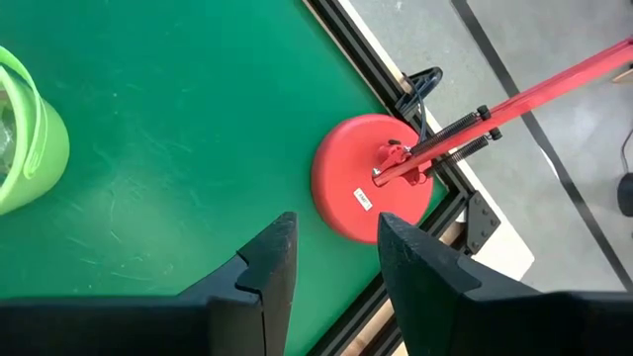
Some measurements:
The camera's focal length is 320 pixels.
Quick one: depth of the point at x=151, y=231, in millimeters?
312 millimeters
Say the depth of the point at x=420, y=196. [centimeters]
37.7 centimeters
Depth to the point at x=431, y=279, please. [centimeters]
6.8 centimeters
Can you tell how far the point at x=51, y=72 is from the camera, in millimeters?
284 millimeters
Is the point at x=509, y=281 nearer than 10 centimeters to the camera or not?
yes
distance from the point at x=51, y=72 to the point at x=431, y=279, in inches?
14.0 inches
